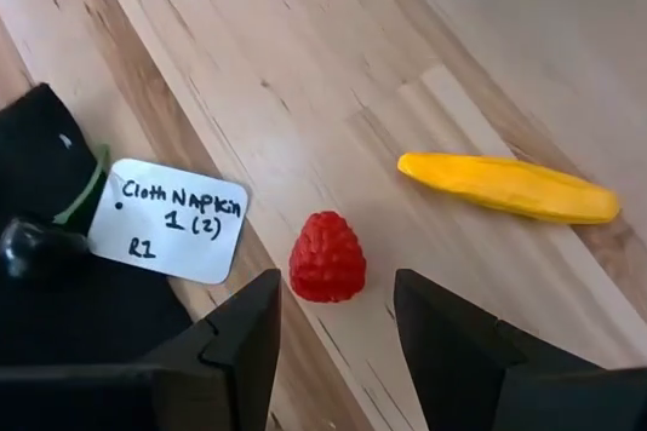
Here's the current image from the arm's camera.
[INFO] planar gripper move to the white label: left: 59 millimetres and up: 10 millimetres
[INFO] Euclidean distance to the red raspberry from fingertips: 11 millimetres
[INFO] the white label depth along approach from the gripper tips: 29 millimetres
